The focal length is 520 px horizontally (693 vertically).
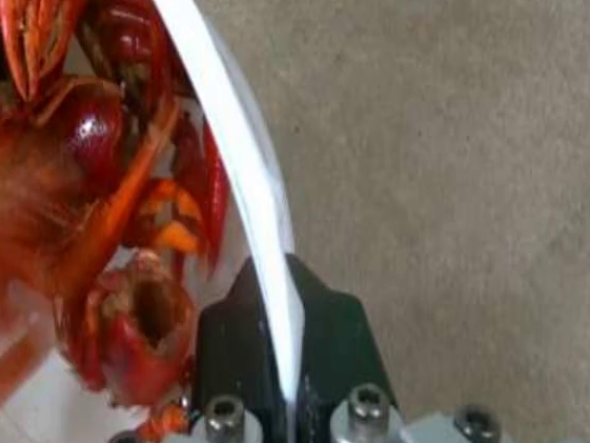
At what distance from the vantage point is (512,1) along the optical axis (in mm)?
661

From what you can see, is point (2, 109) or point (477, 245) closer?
point (2, 109)

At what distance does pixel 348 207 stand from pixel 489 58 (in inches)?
8.83

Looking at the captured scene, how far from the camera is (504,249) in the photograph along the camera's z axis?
68.7 centimetres

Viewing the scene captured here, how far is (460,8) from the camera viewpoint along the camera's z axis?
677 millimetres

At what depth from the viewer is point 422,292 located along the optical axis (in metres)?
0.72

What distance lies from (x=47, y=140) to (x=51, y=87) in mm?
12

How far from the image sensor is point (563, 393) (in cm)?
68.3

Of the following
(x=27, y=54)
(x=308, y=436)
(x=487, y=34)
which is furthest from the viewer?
(x=487, y=34)

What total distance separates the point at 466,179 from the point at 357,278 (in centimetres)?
17.4

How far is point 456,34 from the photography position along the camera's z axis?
680 mm

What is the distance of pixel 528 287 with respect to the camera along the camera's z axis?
682mm

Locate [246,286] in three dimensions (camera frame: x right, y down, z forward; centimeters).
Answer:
(-1.1, 1.2, 11.9)

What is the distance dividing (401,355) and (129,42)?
2.100ft

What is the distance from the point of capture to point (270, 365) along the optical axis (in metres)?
0.10

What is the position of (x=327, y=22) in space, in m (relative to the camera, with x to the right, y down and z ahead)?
(0.043, -0.205, 0.722)

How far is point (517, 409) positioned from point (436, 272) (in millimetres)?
168

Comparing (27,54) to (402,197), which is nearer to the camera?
(27,54)

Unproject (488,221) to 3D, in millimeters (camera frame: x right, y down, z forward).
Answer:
(244, 1, 689)

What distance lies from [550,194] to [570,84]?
9.9 centimetres

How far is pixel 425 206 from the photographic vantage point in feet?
2.33

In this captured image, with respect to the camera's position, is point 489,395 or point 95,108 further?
point 489,395

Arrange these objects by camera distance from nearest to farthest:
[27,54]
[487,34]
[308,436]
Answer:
1. [308,436]
2. [27,54]
3. [487,34]
